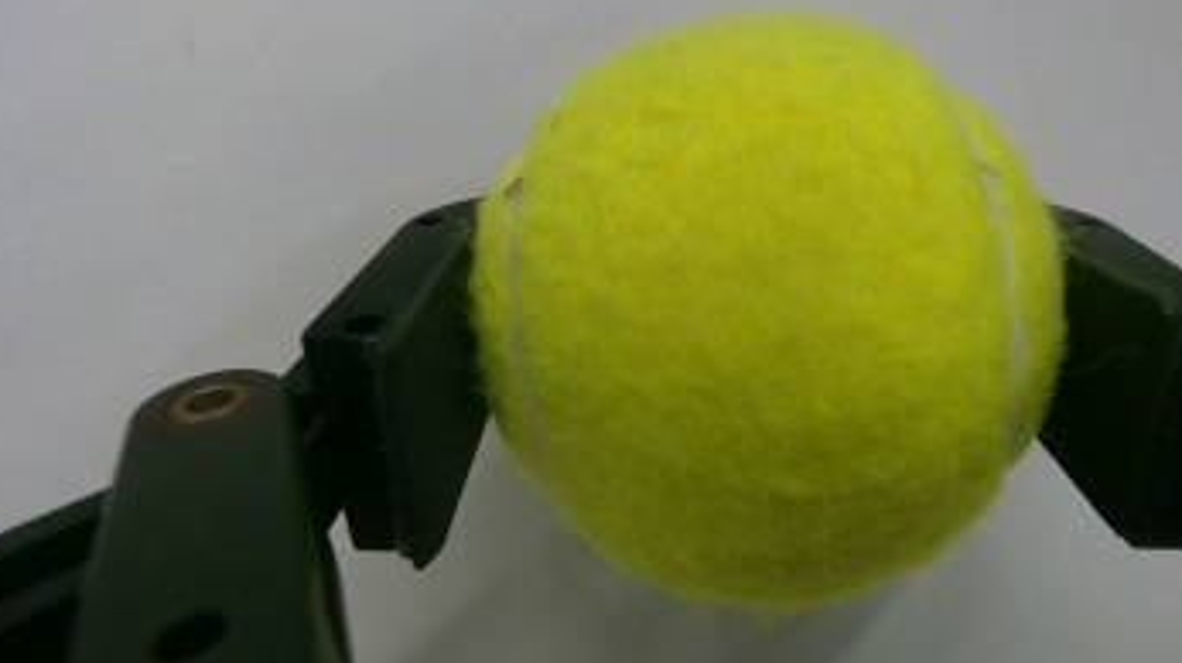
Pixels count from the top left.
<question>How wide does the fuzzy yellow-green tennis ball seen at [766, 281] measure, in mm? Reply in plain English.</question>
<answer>The fuzzy yellow-green tennis ball seen at [766, 281] has a width of 65 mm.</answer>
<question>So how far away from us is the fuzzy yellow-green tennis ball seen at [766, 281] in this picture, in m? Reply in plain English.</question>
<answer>From the lens, the fuzzy yellow-green tennis ball seen at [766, 281] is about 0.071 m away.</answer>
